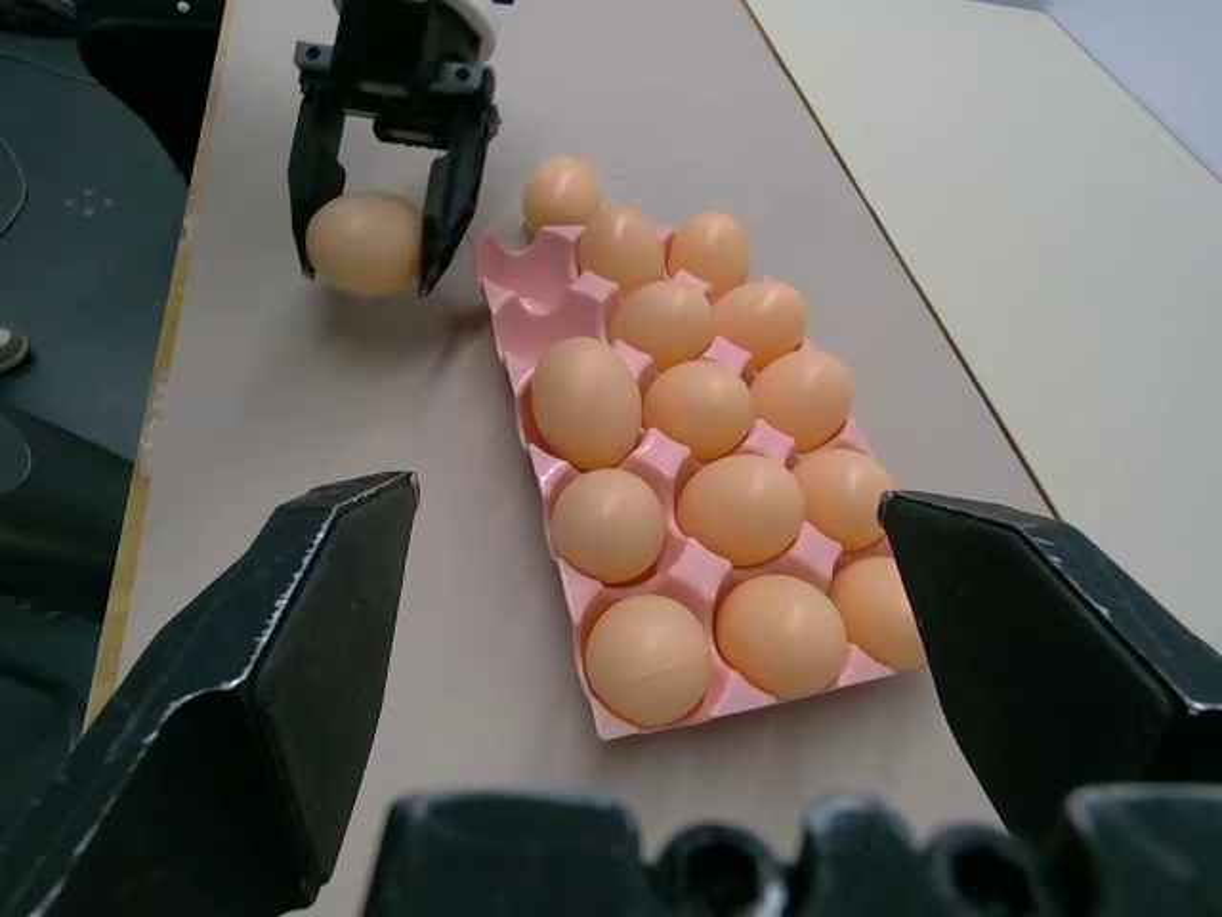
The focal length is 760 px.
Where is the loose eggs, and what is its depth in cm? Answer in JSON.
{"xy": [697, 405], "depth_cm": 28.0}
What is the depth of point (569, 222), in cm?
36.4
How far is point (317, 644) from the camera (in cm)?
6.7
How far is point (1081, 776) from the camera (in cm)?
6.5
